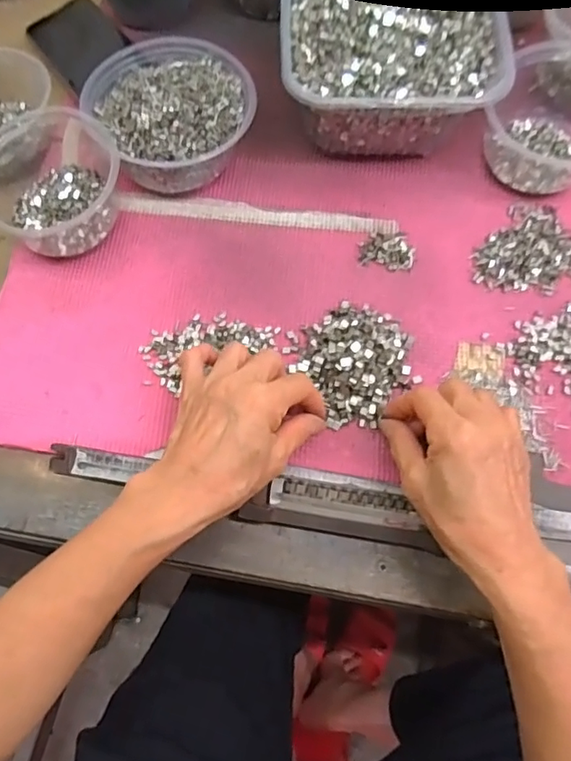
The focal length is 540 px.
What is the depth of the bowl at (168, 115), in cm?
45.9
